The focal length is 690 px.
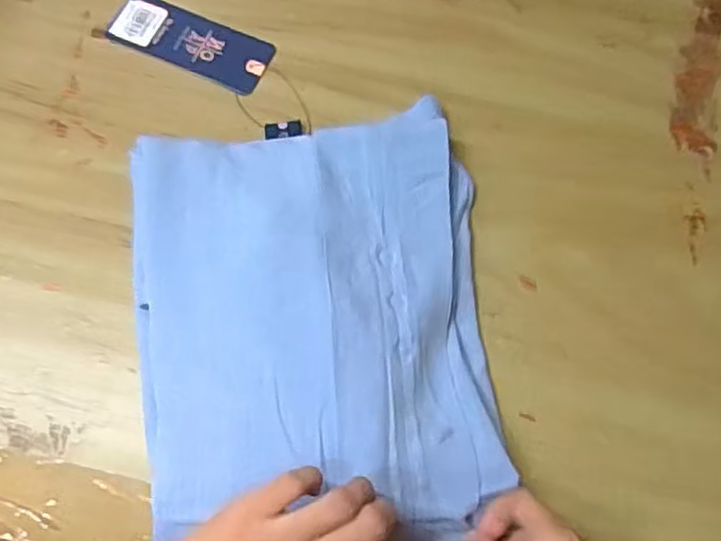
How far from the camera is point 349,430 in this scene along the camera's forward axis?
0.357m

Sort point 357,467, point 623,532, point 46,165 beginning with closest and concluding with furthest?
point 357,467, point 623,532, point 46,165

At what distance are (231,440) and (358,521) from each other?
0.292 ft

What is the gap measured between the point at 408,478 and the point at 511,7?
350 millimetres

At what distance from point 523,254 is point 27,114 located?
0.353m

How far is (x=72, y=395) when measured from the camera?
40.0cm

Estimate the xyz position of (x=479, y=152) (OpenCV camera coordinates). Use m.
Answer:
(0.078, -0.079, 0.479)

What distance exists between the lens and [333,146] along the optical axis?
441 mm

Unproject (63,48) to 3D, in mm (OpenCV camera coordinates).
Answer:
(-217, -161, 488)

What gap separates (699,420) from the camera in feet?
1.388

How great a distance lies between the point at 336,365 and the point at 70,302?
0.181m

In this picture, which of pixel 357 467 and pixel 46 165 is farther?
pixel 46 165

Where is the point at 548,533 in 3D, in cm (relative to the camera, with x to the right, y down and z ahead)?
(8.8, 12.6, 33.3)

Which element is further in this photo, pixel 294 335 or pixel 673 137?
pixel 673 137

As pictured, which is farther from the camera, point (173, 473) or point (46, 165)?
point (46, 165)

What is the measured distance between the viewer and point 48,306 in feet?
1.369

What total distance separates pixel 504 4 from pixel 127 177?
298 millimetres

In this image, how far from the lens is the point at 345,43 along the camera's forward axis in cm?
50.2

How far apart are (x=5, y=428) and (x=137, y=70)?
10.35 inches

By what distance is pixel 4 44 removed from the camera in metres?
0.493

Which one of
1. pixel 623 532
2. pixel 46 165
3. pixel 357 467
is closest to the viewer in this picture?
pixel 357 467

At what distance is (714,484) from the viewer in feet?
1.344

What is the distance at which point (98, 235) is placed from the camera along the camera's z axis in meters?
0.438
